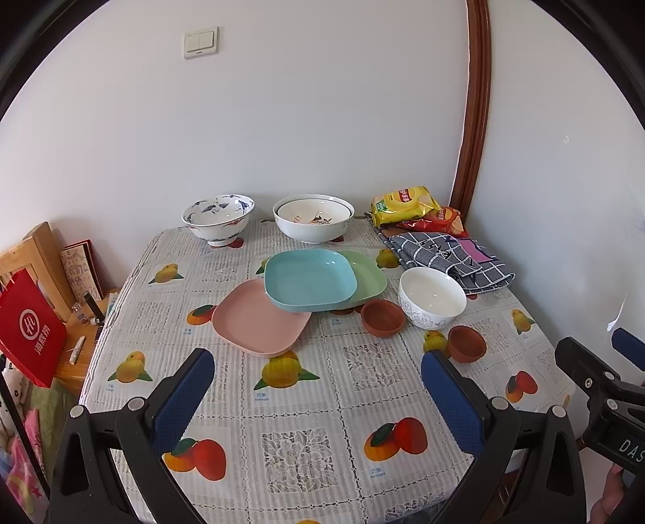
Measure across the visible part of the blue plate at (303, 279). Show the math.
Real size ≈ 14.4 cm
Edges: (264, 282), (355, 278)
Size in the image = √((355 − 264)² + (282 − 278)²) = 91 px
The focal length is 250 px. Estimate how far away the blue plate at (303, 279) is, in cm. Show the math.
Distance = focal length × real size / size in the image = 250 × 14.4 / 91 = 39.6 cm
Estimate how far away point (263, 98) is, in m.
0.494
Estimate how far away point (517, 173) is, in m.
0.493
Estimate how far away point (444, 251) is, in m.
0.522
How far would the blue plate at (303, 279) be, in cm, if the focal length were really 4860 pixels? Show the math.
Distance = focal length × real size / size in the image = 4860 × 14.4 / 91 = 769.1 cm
